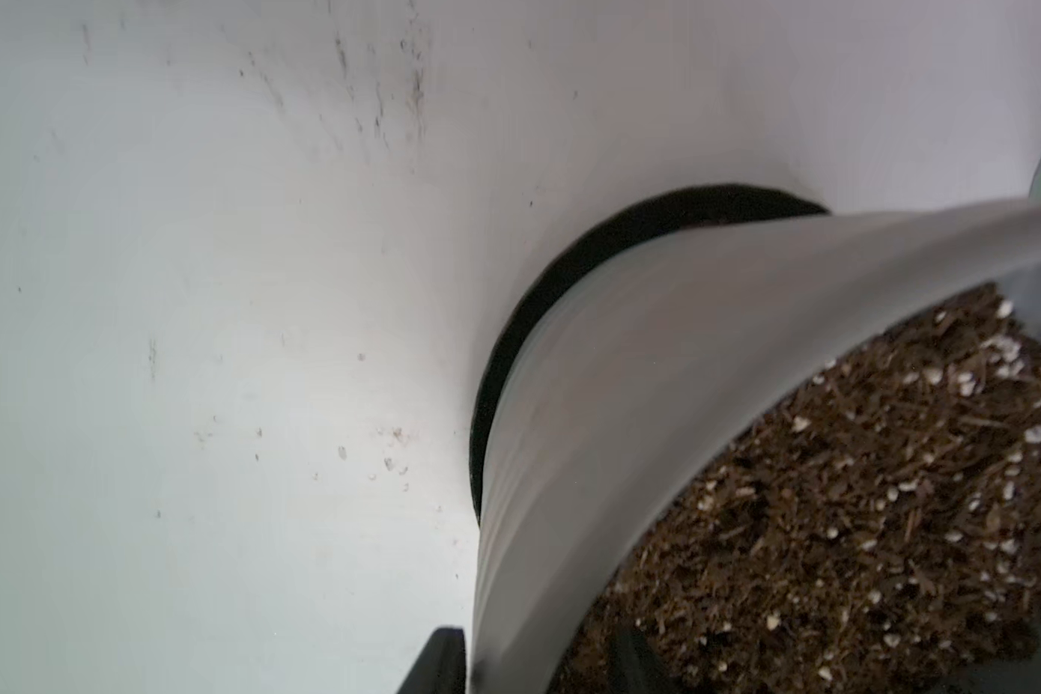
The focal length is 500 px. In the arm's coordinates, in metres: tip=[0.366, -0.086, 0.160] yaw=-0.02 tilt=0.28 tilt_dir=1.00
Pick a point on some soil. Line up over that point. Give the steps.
Soil: pixel (860, 557)
Spot straight below the gripper: (492, 403)
Offset right in the picture ≈ 0.109 m
Offset up in the picture ≈ -0.021 m
Picture right, in the arm's axes = (cos(yaw), sin(yaw)) = (cos(-0.02), sin(-0.02)) = (1.000, -0.020)
Picture up, in the arm's axes = (-sin(yaw), cos(yaw)) = (0.020, 1.000)
Move = offset right × picture right + offset up × picture up = 0.109 × (1.000, -0.020) + (-0.021) × (0.020, 1.000) = (0.109, -0.023) m
Target = tip + move = (0.366, -0.086) + (0.109, -0.023) = (0.475, -0.109) m
Length of the move = √(0.109² + (-0.023)²) = 0.111 m
Lined up before moving (within 0.02 m)? 0.111 ≥ 0.02, so no
